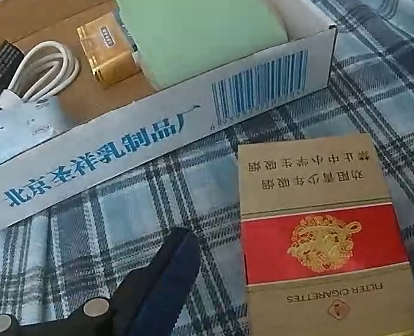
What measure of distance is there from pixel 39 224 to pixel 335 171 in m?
0.14

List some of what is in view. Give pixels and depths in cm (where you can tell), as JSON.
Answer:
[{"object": "cardboard tray", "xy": [123, 136], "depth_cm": 15.7}, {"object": "green pouch", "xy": [190, 10], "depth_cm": 17.8}, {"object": "white cable", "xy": [45, 77]}]

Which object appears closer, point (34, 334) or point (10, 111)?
point (34, 334)

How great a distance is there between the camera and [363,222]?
0.387ft

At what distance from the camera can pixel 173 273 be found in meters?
0.10

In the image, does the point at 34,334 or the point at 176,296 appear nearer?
the point at 34,334

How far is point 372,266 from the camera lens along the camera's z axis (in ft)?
0.36

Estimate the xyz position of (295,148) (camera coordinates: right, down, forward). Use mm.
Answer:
(35, -7, 142)

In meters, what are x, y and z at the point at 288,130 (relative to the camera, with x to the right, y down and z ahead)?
(0.039, -0.018, 0.177)

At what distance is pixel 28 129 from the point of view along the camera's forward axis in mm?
162

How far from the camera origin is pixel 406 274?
103 mm

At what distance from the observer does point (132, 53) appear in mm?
207

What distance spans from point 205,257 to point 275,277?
0.133ft

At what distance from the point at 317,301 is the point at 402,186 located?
0.244 ft

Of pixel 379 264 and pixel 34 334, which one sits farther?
pixel 379 264

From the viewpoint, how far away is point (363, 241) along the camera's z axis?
114 millimetres

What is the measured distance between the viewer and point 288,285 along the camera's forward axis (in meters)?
0.11

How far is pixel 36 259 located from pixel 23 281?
0.01 m
